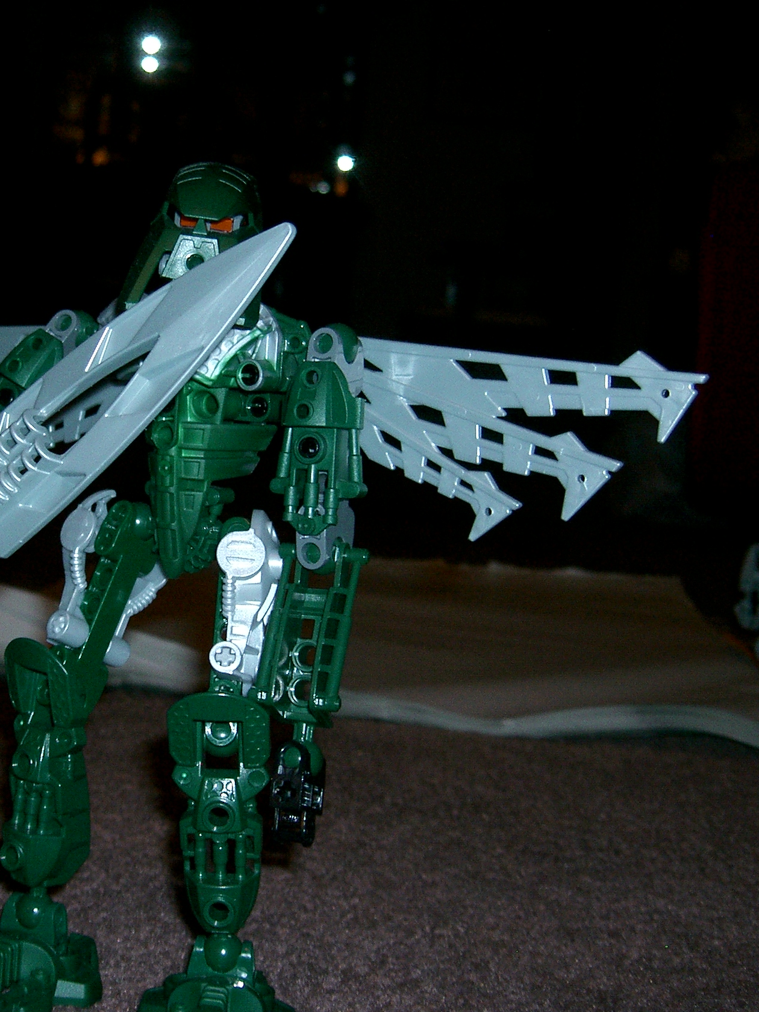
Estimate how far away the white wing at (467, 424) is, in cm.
38.8
